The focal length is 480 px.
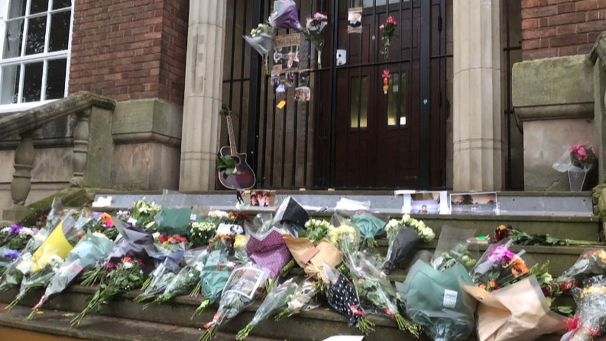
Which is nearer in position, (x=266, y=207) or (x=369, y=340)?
(x=369, y=340)

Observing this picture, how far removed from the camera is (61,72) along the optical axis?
7.67 meters

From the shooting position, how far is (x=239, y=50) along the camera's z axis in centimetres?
775

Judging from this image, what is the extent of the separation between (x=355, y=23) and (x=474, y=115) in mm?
2021

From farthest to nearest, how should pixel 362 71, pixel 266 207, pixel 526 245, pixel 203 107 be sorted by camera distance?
pixel 362 71, pixel 203 107, pixel 266 207, pixel 526 245

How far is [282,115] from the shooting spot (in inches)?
321

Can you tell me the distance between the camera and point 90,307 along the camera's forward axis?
3.25 metres

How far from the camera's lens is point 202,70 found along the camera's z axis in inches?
253

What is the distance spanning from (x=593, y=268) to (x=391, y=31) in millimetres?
4066

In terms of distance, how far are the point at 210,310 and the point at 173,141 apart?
387 cm

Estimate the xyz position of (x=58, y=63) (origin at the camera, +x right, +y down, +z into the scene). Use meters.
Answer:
(-3.90, -1.71, 7.68)

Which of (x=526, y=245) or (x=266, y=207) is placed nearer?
(x=526, y=245)

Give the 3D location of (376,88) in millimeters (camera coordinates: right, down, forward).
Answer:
(1092, -1216, 7152)

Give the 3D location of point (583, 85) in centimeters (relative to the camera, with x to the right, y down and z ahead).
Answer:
(258, -78, 443)

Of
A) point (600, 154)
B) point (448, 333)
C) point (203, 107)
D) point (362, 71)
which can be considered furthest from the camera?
point (362, 71)

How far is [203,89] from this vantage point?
638cm

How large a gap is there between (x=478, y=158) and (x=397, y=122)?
160 centimetres

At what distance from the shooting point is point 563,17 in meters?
4.64

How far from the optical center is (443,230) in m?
3.09

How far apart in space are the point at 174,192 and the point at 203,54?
6.63ft

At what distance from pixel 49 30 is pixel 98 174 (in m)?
3.20

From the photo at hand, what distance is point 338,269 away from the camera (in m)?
3.20

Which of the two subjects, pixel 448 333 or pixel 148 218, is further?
pixel 148 218
